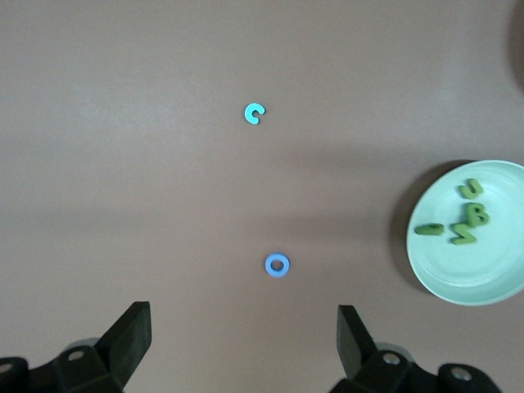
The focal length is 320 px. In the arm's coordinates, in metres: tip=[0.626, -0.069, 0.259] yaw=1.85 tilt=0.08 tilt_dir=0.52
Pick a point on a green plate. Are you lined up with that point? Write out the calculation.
Green plate: pixel (479, 273)
Where the gripper would land: (253, 214)
Error right in the picture ~ 0.317 m
Error up in the picture ~ -0.093 m
Picture right, in the arm's axes = (cos(yaw), sin(yaw)) = (cos(1.85), sin(1.85)) = (-0.276, 0.961)
Picture up, in the arm's axes = (-sin(yaw), cos(yaw)) = (-0.961, -0.276)
Move = error right * picture right + error up * picture up = 0.317 * (-0.276, 0.961) + (-0.093) * (-0.961, -0.276) = (0.002, 0.330) m
Target = tip + move = (0.626, -0.069) + (0.002, 0.330) = (0.628, 0.261) m
Distance to move = sqrt(0.002**2 + 0.330**2) = 0.330 m
Lined up (within 0.02 m)? 0.330 >= 0.02, so no
